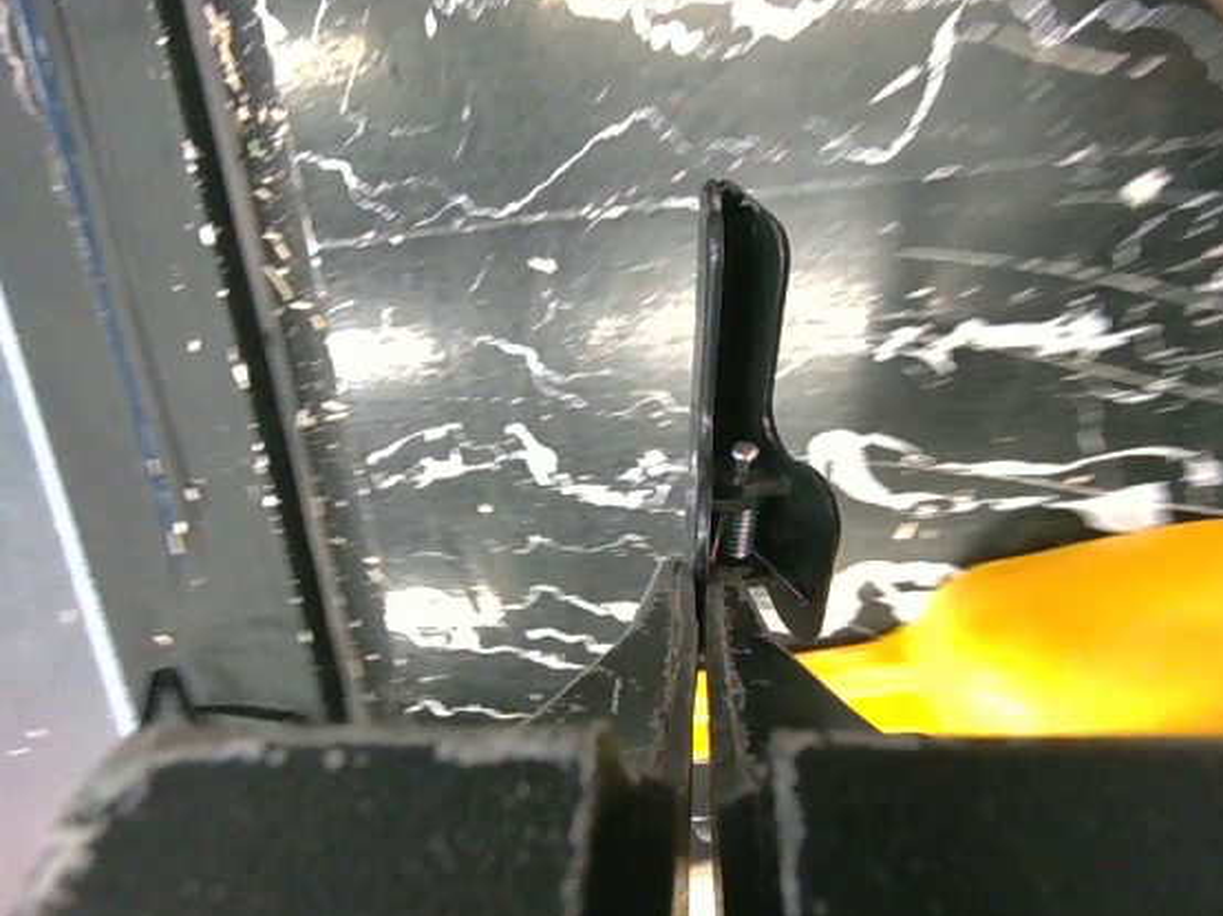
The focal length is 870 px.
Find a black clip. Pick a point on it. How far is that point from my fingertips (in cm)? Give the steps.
Where the fingertips would meet: at (704, 590), depth: about 14.9 cm
Black clip: at (767, 513), depth: about 14.5 cm
Forward = object depth - fingertip depth = 14.5 - 14.9 = -0.4 cm
Right of the fingertips: about 1.0 cm
Down from the fingertips: about -1.3 cm
Straight-line distance = sqrt(forward^2 + right^2 + down^2) = sqrt((-0.4)^2 + 1.0^2 + (-1.3)^2) = 1.7 cm
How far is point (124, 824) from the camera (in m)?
0.032
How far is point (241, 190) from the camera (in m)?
0.303
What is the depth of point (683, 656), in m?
0.102
